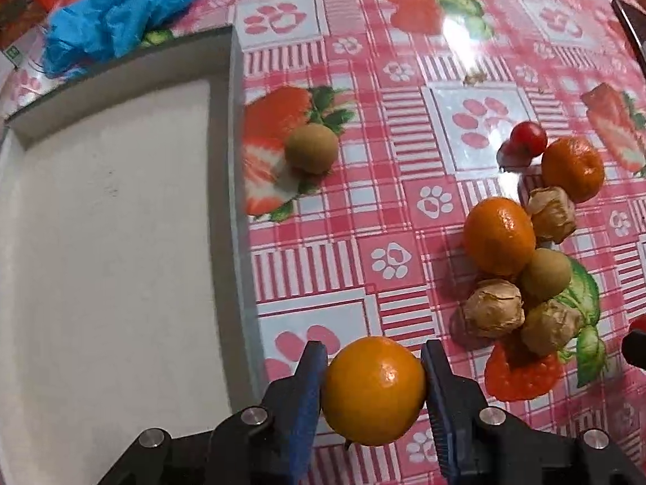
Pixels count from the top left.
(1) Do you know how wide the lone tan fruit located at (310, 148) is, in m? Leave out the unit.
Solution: 0.03
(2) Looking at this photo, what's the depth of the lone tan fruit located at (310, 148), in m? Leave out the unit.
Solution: 0.16
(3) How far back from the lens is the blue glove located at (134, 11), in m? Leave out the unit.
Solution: 0.17
